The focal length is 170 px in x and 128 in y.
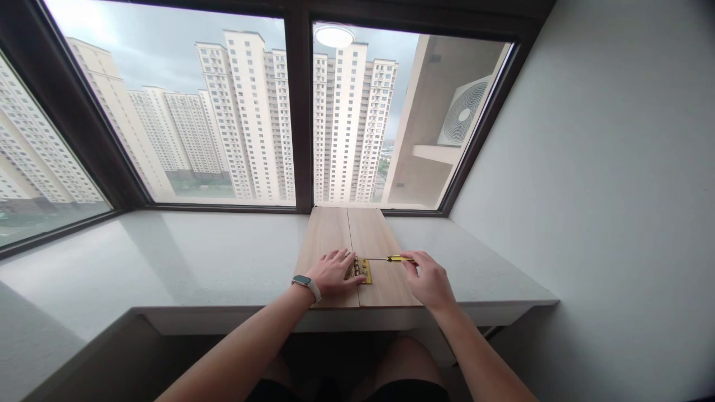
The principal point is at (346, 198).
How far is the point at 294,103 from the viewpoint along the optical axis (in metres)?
0.61

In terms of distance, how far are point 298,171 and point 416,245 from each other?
0.67m

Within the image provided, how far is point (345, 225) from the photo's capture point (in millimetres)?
720

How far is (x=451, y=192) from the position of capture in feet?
2.84

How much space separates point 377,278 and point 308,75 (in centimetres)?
85.6

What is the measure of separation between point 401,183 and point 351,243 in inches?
52.15

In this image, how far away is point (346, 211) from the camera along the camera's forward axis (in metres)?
0.83

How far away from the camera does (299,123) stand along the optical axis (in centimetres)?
64.5

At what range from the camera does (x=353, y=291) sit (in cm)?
43.3

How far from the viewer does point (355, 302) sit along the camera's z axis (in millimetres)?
404

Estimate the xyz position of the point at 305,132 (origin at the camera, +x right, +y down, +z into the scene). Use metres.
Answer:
(-0.153, -0.331, 0.658)

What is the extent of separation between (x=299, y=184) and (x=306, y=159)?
0.14 meters

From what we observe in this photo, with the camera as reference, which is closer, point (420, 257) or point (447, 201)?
point (420, 257)

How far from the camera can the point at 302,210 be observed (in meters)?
0.86

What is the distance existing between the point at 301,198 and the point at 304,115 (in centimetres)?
43.9

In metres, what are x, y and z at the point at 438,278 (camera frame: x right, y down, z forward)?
(0.171, 0.197, 0.322)

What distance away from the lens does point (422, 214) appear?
953 millimetres

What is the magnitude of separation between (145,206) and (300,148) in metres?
0.85

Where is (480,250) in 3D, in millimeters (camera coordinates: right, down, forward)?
(528, 271, 685)
